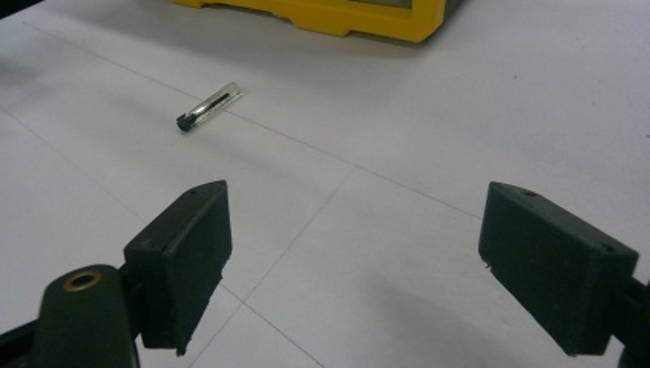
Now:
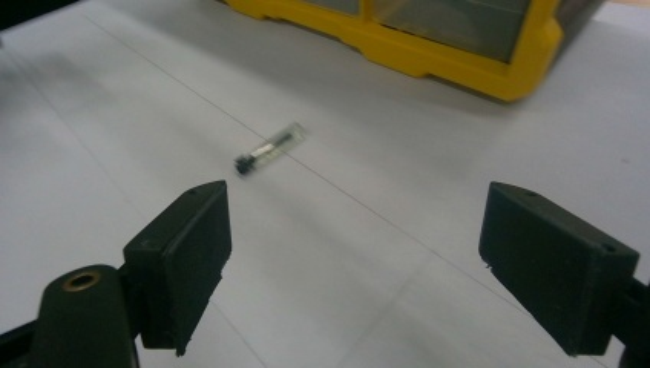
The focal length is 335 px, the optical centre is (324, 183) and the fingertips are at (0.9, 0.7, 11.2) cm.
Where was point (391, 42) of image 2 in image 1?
[315, 6]
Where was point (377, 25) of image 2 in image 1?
out of view
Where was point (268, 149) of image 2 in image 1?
[207, 108]
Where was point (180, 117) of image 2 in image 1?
[124, 94]
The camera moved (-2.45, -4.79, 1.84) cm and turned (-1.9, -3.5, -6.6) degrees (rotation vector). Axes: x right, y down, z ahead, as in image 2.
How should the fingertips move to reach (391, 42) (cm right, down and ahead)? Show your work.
In image 1: (315, 6)
Lens distortion: small
Without the rotation = (315, 6) rotated by (1.9, 3.5, 6.6) degrees = (357, -8)
Disparity in y = -8 − 42 = -50 px
Pixels from centre = -8 − 183 = -191 px
Depth = (focal length × move down − pixels from centre × move ahead) ÷ disparity = (335 × (-4.79) − (-191) × 1.84) ÷ (-50) = (-1604.65 − (-351.44)) ÷ (-50) = -1253.21 ÷ (-50) = 25.1 cm
Right of the camera = (x − centre x) × depth ÷ focal length = (391 − 324) × 25.1 ÷ 335 = 5.0 cm
Down from the camera = (y − centre y) × depth ÷ focal length = (42 − 183) × 25.1 ÷ 335 = -10.6 cm
Offset = (right, down, depth) − fingertips = (5.0, -10.6, 25.1) − (0.9, 0.7, 11.2) = (4.1, -11.3, 13.9) cm
Between the fingers? no
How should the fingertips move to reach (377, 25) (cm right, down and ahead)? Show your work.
In image 1: out of view, so can't triangulate
Depth ≈ 26.1 cm
Right of the camera = (x − centre x) × depth ÷ focal length = (377 − 324) × 26.1 ÷ 335 = 4.1 cm
Down from the camera = (y − centre y) × depth ÷ focal length = (25 − 183) × 26.1 ÷ 335 = -12.3 cm
Offset = (right, down, depth) − fingertips = (4.1, -12.3, 26.1) − (0.9, 0.7, 11.2) = (3.2, -13.0, 14.9) cm
Between the fingers? no
